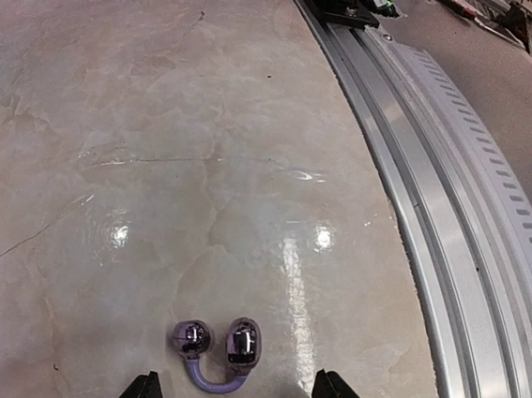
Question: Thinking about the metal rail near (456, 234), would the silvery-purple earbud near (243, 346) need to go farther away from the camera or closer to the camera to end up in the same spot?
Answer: farther

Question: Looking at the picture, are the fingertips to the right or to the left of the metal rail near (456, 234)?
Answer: left

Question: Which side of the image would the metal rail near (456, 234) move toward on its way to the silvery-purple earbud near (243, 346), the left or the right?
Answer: left

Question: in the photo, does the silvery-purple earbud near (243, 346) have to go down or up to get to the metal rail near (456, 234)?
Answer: up

